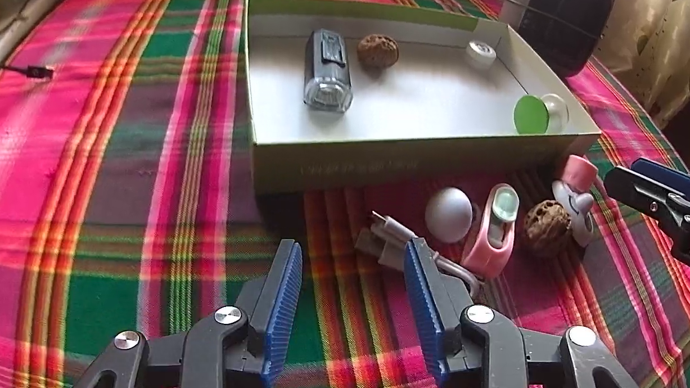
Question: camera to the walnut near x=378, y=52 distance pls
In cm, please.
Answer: 23.2

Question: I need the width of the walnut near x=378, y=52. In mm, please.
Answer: 30

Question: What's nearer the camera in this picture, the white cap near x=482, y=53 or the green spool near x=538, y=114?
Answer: green spool

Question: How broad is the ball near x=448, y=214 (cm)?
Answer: 2.3

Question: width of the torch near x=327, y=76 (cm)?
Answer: 2.8

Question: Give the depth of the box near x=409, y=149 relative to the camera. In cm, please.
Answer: 16.0

